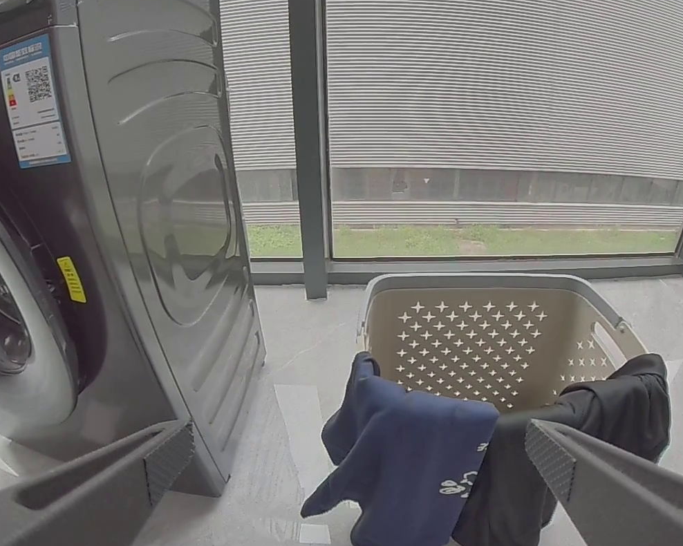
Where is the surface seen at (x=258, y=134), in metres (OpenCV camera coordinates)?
(-0.242, -0.397, 0.979)

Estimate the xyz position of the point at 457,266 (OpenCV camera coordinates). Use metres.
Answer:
(0.386, -0.019, 1.161)

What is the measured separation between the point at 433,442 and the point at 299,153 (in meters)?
0.740

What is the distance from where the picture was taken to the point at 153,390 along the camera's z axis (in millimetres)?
409

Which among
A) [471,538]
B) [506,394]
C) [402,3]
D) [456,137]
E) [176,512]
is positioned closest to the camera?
[471,538]

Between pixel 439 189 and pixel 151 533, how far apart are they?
44.00 inches

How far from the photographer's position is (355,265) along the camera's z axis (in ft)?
3.883

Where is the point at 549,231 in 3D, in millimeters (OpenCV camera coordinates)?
(730, -135, 1145)

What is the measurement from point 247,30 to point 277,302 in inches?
31.08

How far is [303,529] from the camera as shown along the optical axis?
54.0 cm

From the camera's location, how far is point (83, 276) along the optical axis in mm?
320

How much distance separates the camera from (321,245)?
1.014 meters

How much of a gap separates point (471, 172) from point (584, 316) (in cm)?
65.6

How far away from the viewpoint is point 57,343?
0.312 m

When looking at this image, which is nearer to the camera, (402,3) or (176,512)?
(176,512)

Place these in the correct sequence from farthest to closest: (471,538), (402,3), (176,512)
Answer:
(402,3)
(176,512)
(471,538)

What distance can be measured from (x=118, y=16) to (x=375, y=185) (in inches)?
34.65

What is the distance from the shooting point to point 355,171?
106.2 centimetres

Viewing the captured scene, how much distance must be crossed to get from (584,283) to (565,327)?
0.088 m

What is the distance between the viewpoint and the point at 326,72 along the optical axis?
2.973 ft

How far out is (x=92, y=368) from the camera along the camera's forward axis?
39.8 cm

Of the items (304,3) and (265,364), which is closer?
(304,3)

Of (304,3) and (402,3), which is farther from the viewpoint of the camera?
(402,3)
